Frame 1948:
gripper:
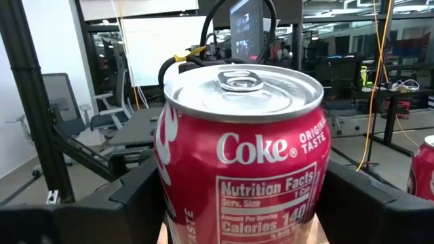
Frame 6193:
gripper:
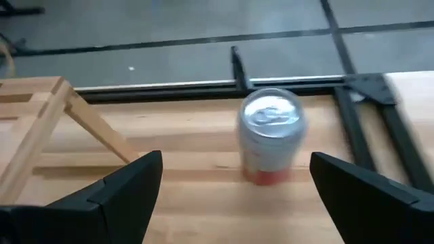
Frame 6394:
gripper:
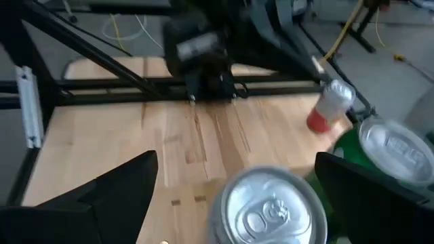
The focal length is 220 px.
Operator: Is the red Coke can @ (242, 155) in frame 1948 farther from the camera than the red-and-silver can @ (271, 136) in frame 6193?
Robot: no
